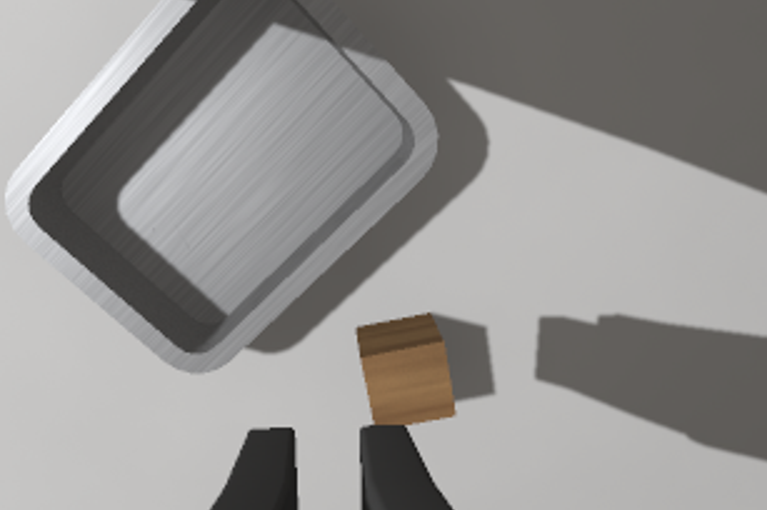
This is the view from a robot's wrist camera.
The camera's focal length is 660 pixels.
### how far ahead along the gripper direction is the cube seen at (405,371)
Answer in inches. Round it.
4 inches.

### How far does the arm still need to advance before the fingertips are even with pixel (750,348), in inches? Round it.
Around 5 inches forward.

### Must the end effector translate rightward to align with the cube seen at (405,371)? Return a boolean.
True

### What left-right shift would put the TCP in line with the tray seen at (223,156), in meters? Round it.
It's 0.03 meters left.

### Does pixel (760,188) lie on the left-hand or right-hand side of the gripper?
right

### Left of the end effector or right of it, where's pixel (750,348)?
Looks like right.

